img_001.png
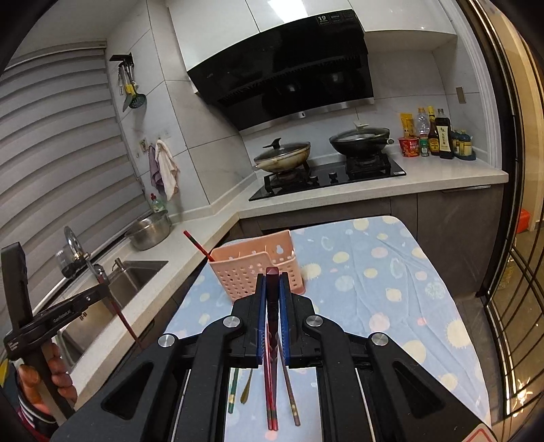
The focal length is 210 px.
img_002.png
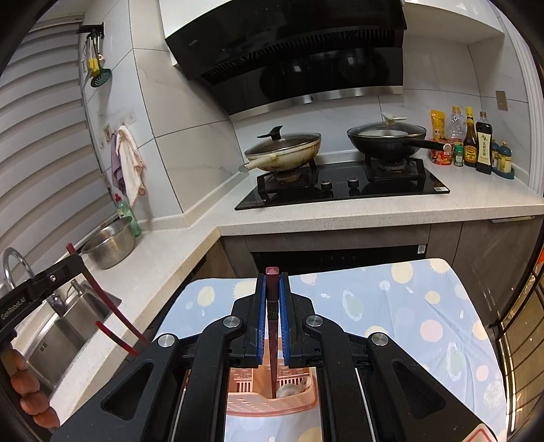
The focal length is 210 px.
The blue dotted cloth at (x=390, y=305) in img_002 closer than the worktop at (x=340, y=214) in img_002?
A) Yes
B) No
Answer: A) Yes
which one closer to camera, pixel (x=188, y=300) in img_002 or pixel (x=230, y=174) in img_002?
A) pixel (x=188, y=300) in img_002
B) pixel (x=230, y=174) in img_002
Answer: A) pixel (x=188, y=300) in img_002
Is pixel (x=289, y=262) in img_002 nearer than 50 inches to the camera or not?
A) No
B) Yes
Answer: B) Yes
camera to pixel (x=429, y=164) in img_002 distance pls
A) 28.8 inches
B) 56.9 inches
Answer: A) 28.8 inches
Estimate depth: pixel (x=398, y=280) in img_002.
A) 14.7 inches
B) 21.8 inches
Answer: A) 14.7 inches
